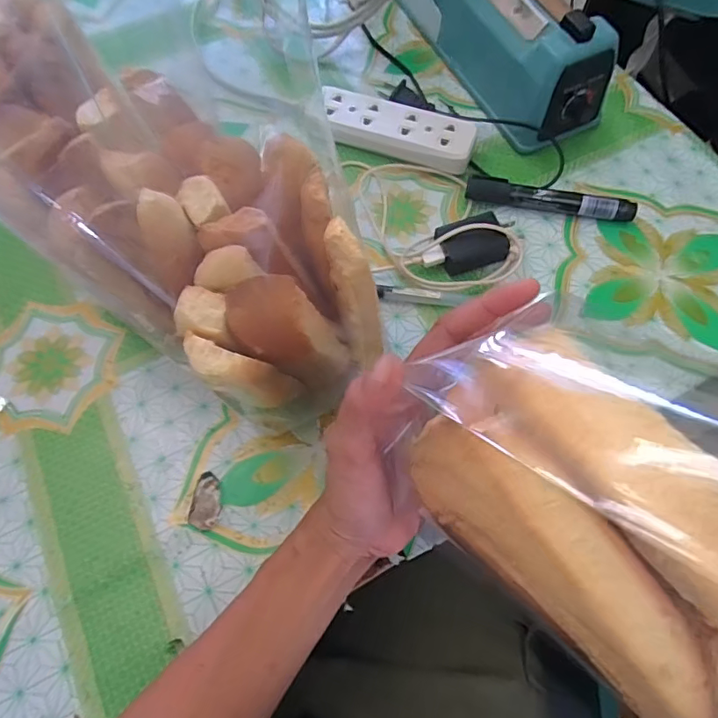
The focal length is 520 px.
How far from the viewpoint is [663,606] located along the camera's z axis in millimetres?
162

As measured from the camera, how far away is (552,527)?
17.5 cm

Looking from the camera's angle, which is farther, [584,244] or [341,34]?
[341,34]

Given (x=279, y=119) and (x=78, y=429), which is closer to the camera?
(x=78, y=429)

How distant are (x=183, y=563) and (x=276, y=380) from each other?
13.3 centimetres

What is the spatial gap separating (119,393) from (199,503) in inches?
4.07

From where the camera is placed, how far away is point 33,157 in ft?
0.911

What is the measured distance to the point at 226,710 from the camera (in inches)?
9.79

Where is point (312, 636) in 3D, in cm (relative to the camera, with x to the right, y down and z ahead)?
(-2.4, 14.5, 27.0)

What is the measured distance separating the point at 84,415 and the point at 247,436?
119mm

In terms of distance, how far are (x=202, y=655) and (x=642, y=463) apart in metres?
0.224

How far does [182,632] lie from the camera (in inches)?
11.64

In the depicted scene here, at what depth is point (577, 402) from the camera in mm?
205

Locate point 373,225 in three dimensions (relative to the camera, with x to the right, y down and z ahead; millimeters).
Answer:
(12, -106, 411)

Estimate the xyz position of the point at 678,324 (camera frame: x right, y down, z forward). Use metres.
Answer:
(0.231, -0.025, 0.373)

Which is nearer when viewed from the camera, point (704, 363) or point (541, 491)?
point (541, 491)

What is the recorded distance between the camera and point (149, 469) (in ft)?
1.104

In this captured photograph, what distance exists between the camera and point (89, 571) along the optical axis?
31.3 cm

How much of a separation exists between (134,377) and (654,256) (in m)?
0.399

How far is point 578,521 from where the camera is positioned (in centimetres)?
17.3

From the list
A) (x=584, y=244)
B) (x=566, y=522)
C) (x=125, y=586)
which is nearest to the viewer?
(x=566, y=522)

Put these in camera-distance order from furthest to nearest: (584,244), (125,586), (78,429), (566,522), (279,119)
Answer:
(279,119) > (584,244) > (78,429) > (125,586) > (566,522)

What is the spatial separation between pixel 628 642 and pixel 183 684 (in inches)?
8.09
